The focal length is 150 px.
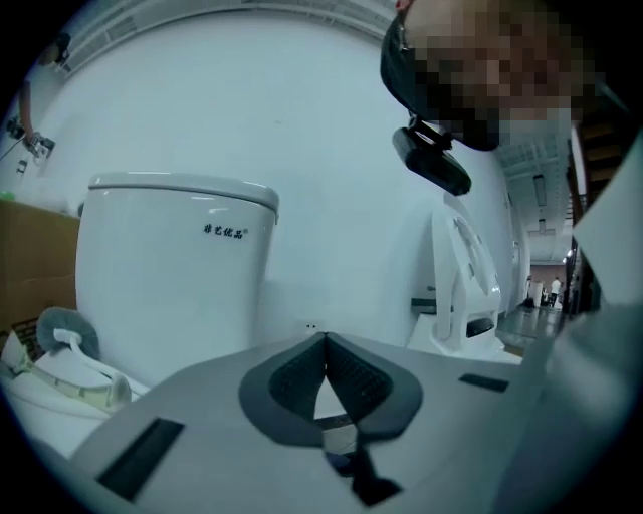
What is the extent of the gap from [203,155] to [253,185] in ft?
1.117

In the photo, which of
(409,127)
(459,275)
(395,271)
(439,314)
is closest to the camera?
(409,127)

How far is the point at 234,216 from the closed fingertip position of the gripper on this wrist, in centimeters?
14.4

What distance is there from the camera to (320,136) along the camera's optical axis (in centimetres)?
39.1

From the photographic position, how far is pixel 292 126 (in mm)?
365

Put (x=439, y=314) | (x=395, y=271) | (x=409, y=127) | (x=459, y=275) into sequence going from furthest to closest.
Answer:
(x=395, y=271) > (x=439, y=314) > (x=459, y=275) > (x=409, y=127)

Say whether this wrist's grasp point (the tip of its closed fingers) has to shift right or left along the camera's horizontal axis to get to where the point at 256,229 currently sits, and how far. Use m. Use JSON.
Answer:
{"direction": "left", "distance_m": 0.077}

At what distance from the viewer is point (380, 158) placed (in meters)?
0.456

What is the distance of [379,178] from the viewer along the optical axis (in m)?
0.452

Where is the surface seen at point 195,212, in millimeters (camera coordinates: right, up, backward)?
(-138, 51, -134)

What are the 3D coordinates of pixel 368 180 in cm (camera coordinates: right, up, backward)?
(14.9, 24.9, -43.8)

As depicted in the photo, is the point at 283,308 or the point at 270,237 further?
the point at 283,308

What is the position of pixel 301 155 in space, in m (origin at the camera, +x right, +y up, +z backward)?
(-0.054, 0.290, -0.375)

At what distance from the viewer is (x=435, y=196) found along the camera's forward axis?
1.805 ft

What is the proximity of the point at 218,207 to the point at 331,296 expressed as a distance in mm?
337

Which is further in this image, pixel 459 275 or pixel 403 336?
pixel 403 336

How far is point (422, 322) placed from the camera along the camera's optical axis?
428 mm

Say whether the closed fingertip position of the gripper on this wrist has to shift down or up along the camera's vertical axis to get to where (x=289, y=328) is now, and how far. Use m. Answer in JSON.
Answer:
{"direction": "down", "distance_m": 0.132}

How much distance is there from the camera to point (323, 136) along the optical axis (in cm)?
39.3

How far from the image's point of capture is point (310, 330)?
1.271ft

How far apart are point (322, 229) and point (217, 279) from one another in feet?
0.966

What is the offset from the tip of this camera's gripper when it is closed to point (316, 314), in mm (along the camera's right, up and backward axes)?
(-20, -99, -283)

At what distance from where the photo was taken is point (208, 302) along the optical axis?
0.453 feet

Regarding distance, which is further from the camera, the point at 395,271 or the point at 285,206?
the point at 395,271

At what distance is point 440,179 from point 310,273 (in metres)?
0.328

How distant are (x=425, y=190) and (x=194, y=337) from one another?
31.36 inches

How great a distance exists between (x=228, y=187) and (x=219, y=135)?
1.183 feet
